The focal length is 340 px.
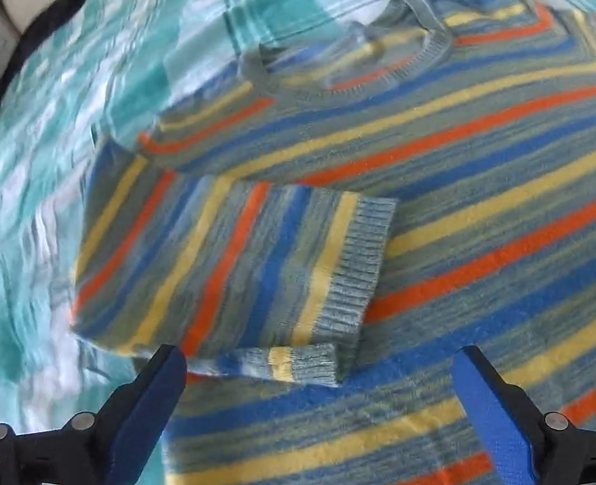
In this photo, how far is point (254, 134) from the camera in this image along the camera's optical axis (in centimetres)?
21.5

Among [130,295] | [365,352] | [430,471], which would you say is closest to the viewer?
[430,471]

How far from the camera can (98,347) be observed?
5.96 inches

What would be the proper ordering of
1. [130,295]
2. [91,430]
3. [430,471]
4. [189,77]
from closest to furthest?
[91,430] < [430,471] < [130,295] < [189,77]

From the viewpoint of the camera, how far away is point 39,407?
17.7 centimetres

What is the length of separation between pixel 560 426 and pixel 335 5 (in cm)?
34.8

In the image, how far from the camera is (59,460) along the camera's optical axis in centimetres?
4.9

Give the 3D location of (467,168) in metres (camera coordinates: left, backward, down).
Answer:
(-0.085, -0.157, -0.038)

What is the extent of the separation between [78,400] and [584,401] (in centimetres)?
26.9

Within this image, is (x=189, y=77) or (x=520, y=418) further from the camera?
(x=189, y=77)

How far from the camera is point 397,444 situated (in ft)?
0.369

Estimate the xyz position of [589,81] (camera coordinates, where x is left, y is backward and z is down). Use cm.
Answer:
(-19.7, -15.2, -11.4)

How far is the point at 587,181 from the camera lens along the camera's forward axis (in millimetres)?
129

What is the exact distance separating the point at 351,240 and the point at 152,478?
15.9 cm

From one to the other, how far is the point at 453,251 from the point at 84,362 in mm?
223

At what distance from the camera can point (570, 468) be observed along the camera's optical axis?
42 millimetres

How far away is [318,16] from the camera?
0.891 feet

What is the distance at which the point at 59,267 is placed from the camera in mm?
230

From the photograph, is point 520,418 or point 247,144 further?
point 247,144

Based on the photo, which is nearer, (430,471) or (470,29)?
(430,471)

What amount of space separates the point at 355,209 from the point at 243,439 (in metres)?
0.119

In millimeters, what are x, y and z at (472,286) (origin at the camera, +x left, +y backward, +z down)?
(-73, -131, 18)

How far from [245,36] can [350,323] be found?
290 mm
